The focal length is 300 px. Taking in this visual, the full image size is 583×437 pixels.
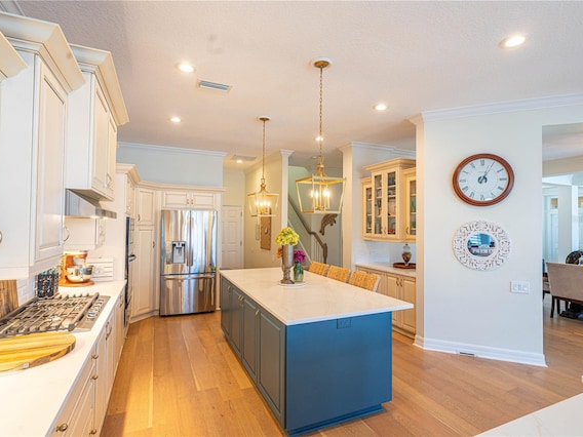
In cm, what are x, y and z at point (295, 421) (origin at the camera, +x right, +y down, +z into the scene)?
(2, 138, 207)

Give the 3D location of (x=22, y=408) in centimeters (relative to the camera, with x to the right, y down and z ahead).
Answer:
(-94, 66, 101)

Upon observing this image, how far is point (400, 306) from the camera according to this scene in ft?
7.79

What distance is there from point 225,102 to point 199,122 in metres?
0.81

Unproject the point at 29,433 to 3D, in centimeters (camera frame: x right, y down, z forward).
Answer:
(-81, 66, 90)

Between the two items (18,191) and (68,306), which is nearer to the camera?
(18,191)

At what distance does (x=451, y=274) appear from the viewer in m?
3.59

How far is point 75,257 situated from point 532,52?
435cm

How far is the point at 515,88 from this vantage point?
301 centimetres

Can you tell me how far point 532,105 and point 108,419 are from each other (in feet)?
16.0

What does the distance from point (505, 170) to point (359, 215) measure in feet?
6.95

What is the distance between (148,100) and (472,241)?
3.91 m

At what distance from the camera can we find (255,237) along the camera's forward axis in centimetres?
690

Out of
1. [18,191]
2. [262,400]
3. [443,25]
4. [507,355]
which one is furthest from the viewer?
[507,355]

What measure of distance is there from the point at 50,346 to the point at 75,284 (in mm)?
1708

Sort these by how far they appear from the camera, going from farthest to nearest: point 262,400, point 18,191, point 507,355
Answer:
point 507,355
point 262,400
point 18,191

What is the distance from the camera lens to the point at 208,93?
3.08m

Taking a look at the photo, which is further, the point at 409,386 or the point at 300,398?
the point at 409,386

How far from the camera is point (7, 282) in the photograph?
1.81m

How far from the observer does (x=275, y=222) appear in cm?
584

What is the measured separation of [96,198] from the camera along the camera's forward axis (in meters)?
2.16

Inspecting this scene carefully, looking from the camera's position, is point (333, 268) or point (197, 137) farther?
point (197, 137)

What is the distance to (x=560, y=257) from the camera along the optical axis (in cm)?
736
